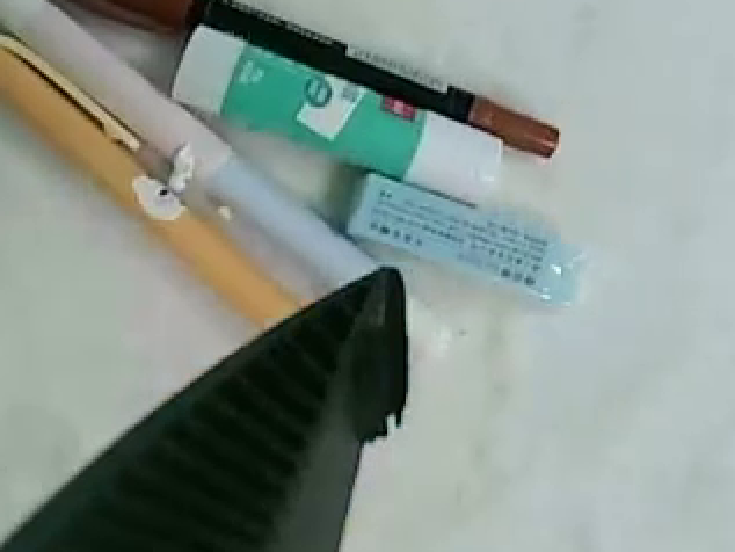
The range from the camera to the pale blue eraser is 26.4 centimetres.
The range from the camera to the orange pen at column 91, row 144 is 24.5 centimetres.
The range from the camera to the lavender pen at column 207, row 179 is 25.0 centimetres.
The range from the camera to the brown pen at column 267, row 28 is 25.7 centimetres.
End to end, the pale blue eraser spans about 6.4 centimetres.
